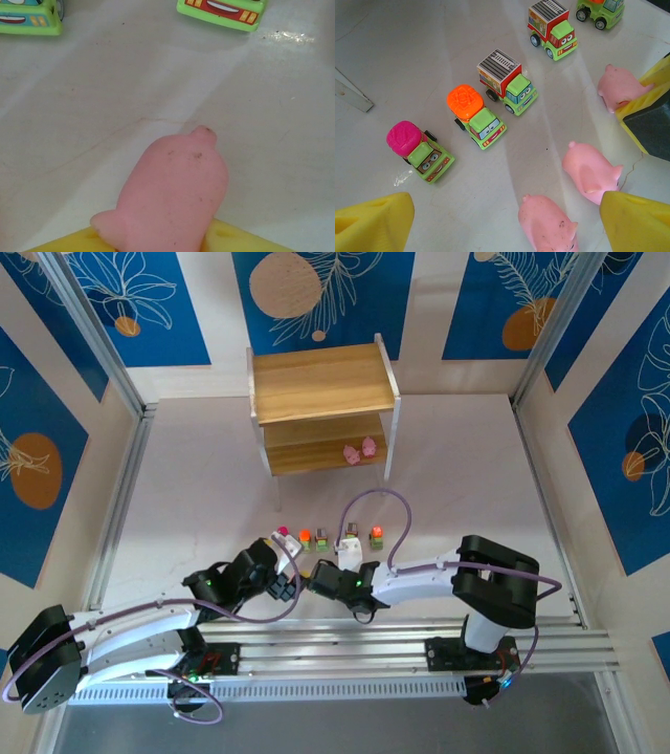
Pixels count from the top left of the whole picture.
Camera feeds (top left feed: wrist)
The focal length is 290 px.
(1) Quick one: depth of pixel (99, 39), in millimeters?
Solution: 107 mm
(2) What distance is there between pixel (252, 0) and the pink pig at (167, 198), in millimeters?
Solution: 68 mm
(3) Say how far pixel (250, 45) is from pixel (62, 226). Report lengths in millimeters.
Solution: 93 mm
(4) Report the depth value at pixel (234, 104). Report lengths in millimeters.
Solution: 104 mm
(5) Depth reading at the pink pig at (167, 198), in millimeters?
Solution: 75 mm
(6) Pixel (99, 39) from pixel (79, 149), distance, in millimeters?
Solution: 42 mm
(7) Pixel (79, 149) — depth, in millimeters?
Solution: 100 mm
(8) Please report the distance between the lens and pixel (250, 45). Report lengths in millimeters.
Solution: 108 mm
